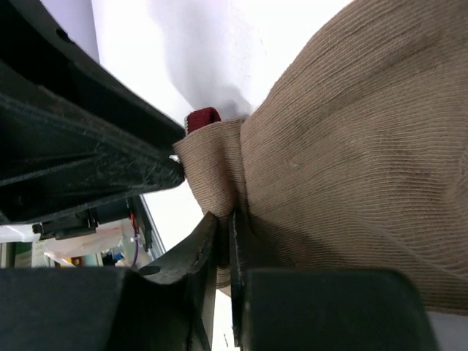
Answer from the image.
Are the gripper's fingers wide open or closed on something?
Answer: The black fingers look closed on a fold of the fabric.
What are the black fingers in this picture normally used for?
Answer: They are used for gripping and holding things so they can be picked up or moved.
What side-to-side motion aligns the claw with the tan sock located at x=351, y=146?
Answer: right 1.5 in
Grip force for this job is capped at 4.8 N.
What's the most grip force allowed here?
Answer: 4.8 N
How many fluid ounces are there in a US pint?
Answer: There are 16 US fluid ounces in a US pint.
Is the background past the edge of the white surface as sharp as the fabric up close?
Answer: No, the background looks blurrier than the nearby fabric.
